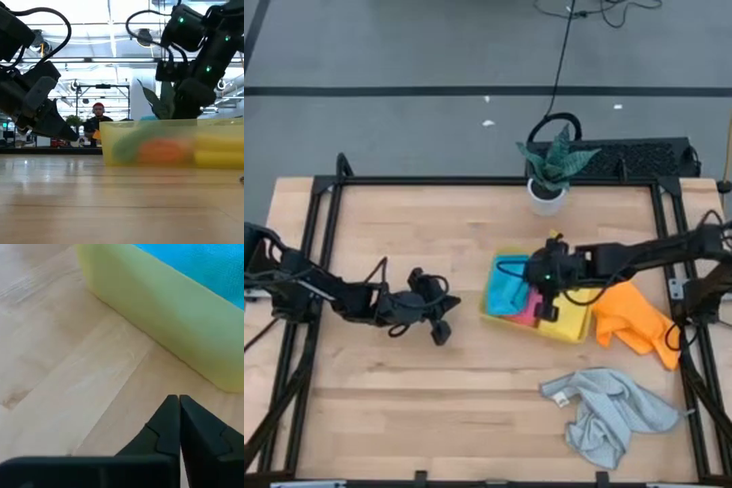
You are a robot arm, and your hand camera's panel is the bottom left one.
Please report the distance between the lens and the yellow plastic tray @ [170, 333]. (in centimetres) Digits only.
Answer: 16.4
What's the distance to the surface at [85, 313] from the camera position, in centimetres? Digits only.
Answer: 20.3
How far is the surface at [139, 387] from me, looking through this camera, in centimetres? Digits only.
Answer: 16.0
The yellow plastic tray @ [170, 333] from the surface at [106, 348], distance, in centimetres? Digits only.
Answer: 4.8
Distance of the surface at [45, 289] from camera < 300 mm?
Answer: yes
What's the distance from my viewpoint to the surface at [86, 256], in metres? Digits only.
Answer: 0.183
